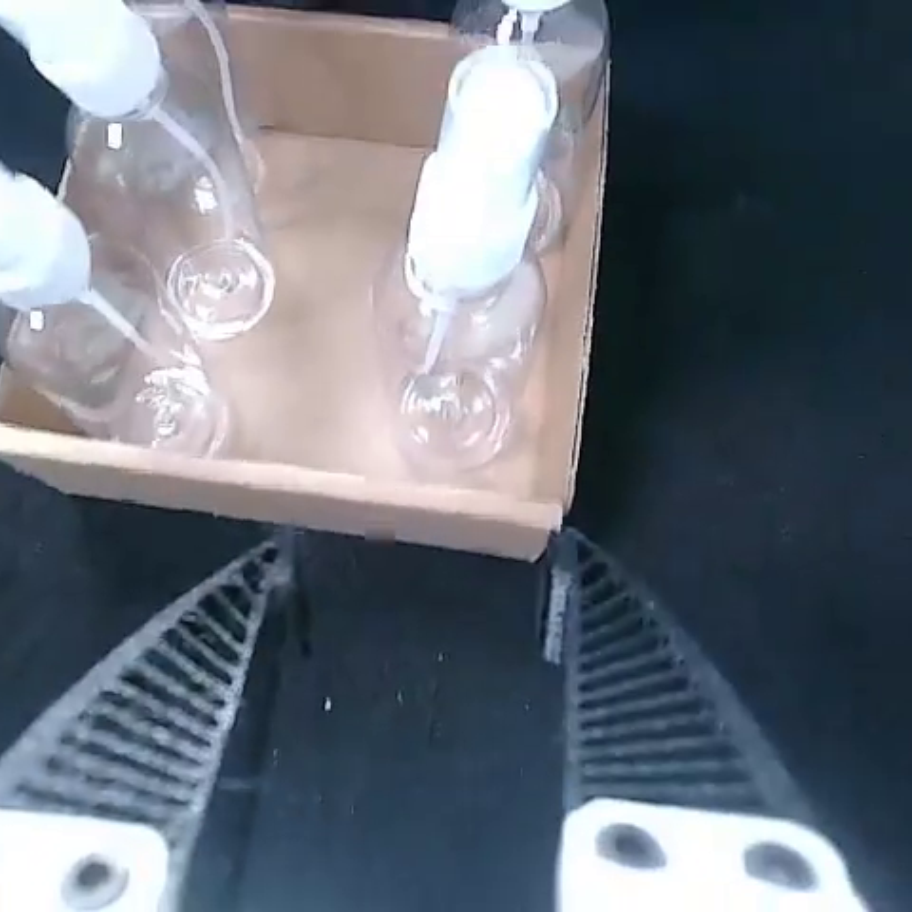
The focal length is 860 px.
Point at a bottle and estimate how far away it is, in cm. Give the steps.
Location: (73, 304)
Edges: (8, 364), (111, 244)
Apparent size = √((111 − 8)² + (364 − 244)²) = 158 px
Real size ≈ 3.7 cm
Distance = focal length × real size / apparent size = 860 × 3.7 / 158 = 20.1 cm
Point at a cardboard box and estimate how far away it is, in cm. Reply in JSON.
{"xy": [346, 90], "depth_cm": 28.8}
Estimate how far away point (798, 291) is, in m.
0.28
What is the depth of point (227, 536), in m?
0.27
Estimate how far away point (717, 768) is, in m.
0.09
